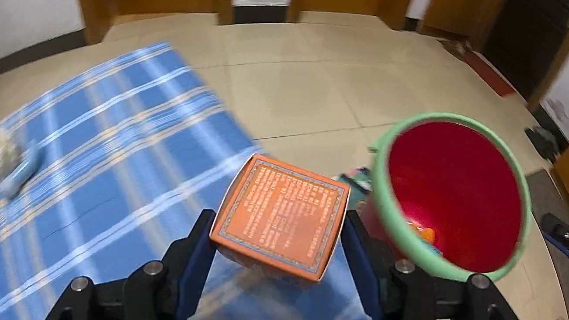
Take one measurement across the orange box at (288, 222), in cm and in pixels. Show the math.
Physical span ≈ 4.8 cm
Edge pixels: (223, 199), (336, 239)
Span in pixels = sqrt((336 - 223)^2 + (239 - 199)^2) = 120 px
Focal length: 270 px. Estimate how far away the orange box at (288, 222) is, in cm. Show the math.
Depth = focal length * physical span / span in pixels = 270 * 4.8 / 120 = 10.8 cm
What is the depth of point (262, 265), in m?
0.096
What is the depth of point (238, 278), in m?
0.165
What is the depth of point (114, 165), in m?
0.207
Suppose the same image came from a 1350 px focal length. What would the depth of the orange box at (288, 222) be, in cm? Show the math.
Depth = focal length * physical span / span in pixels = 1350 * 4.8 / 120 = 54.0 cm
